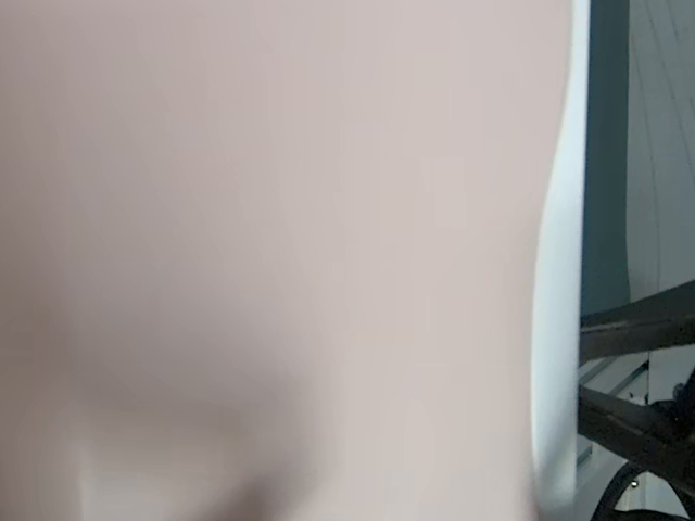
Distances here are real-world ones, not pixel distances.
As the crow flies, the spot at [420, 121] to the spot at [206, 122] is 0.046m.
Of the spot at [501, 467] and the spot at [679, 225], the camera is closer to the spot at [501, 467].
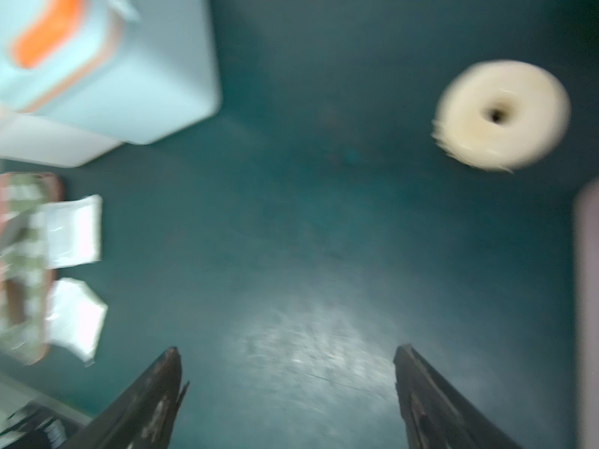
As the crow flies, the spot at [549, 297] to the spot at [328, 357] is 0.175m.
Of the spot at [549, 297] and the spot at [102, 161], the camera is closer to the spot at [549, 297].
